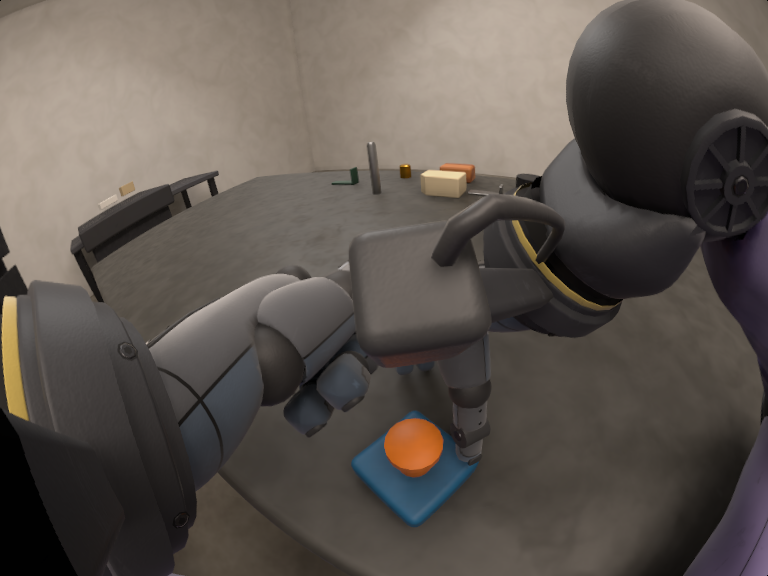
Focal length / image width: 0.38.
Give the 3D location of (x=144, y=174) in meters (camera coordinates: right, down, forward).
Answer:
(-3.145, -1.490, 2.665)

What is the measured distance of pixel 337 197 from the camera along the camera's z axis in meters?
0.712

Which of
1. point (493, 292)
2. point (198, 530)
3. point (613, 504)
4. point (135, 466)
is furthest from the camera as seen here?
point (198, 530)

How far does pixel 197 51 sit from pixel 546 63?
490.7cm

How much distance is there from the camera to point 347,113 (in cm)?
446.4

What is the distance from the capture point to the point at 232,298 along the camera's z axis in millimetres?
73

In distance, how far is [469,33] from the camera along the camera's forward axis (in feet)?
9.189

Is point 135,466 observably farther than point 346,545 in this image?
No

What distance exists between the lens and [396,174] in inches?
33.97

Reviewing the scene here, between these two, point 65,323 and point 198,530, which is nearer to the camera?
point 65,323

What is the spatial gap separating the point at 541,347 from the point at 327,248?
0.350 meters

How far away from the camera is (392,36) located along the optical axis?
129.31 inches

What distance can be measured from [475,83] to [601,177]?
14.636 feet

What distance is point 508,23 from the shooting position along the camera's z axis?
2.459 metres

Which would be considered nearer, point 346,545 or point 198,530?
point 346,545

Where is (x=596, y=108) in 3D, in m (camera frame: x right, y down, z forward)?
(0.048, -0.040, 0.043)

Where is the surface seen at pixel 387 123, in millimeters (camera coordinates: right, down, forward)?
(58, -2725, 4257)

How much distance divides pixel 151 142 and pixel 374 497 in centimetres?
443.4

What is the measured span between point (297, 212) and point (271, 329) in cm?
63.6

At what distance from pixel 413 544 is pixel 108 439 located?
0.590 ft

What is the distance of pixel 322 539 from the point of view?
131 millimetres

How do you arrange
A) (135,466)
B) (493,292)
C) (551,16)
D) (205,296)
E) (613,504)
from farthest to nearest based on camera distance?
(551,16), (205,296), (613,504), (493,292), (135,466)

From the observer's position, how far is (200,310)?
0.219ft
